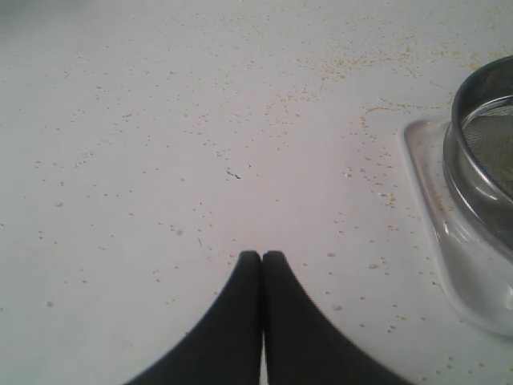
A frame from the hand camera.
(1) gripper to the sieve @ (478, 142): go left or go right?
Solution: right
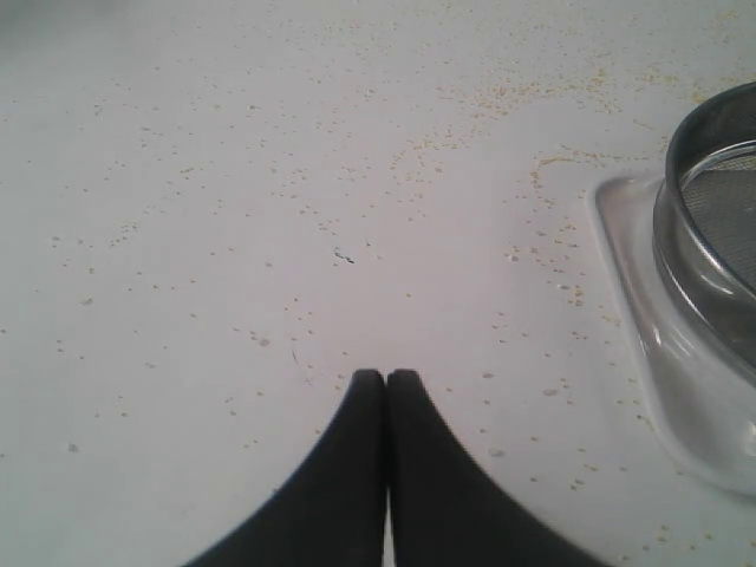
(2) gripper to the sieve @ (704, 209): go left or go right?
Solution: right
